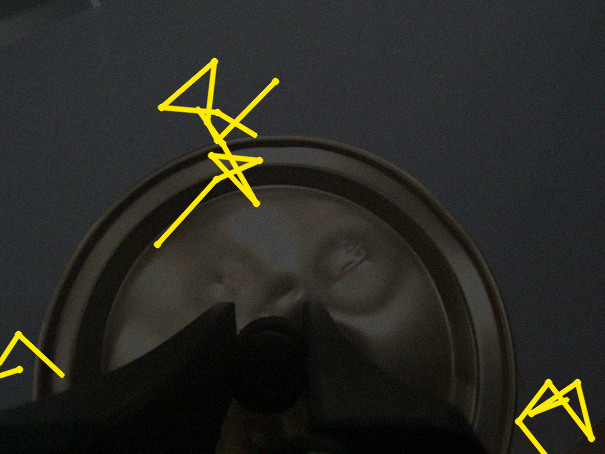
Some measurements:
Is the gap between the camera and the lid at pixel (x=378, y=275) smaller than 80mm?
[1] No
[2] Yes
1
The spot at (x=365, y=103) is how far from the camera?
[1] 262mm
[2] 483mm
2
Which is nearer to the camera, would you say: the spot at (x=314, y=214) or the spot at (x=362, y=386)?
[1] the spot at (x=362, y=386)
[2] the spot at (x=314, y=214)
1
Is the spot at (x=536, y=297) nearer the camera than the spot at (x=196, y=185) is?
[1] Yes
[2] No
2
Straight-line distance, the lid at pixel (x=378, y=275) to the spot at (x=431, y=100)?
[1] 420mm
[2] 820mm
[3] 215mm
1
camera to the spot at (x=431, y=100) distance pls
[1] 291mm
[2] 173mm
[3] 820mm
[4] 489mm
4
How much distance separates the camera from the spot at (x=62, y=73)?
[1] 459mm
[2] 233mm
1
